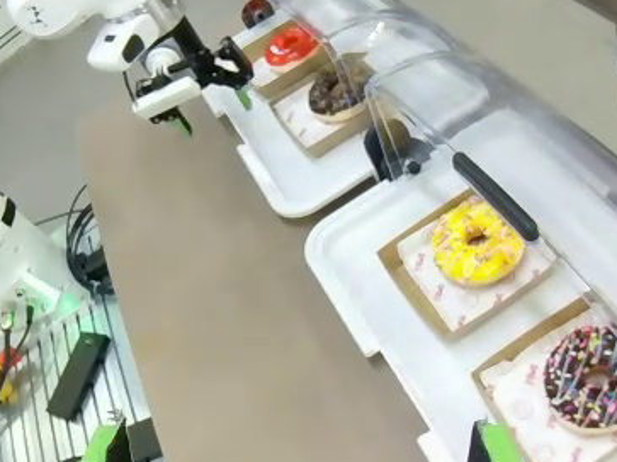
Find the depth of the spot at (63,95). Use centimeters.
about 314.8cm
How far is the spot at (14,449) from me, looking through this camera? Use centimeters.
about 88.2cm
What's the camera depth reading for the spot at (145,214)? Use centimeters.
about 86.9cm
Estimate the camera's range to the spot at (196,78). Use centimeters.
about 67.8cm
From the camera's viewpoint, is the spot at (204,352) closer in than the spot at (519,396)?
no
